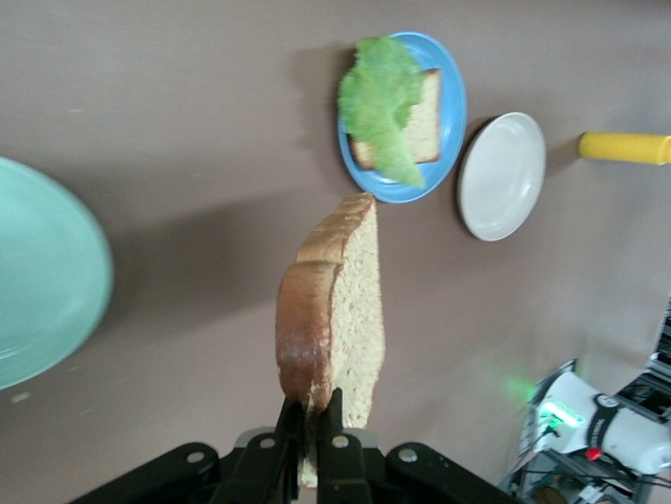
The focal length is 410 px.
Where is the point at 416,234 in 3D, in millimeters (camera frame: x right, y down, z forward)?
(115, -32, 603)

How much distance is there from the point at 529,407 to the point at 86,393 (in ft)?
3.197

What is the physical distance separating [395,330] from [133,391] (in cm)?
37.2

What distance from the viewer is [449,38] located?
530 millimetres

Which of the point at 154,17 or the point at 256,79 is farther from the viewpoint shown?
the point at 256,79

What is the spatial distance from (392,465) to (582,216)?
92.9cm

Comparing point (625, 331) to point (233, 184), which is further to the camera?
point (625, 331)

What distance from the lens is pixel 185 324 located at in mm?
443

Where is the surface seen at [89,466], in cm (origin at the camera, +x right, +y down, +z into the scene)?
(-26.6, 22.4, 42.9)

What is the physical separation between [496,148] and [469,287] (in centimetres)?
23.7

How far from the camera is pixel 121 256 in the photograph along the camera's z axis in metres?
0.386

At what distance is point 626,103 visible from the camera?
832mm

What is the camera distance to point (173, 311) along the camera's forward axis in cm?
43.1

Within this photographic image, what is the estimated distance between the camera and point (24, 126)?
31.9 cm

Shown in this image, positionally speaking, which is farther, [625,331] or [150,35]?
[625,331]

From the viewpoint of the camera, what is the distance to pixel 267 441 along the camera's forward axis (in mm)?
117

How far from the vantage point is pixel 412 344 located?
0.672 m

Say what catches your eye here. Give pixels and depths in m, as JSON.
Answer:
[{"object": "blue plate", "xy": [454, 100], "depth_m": 0.542}, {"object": "ruffled lettuce leaf", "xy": [380, 100], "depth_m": 0.445}, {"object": "beige-white plate", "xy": [500, 176], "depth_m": 0.663}]
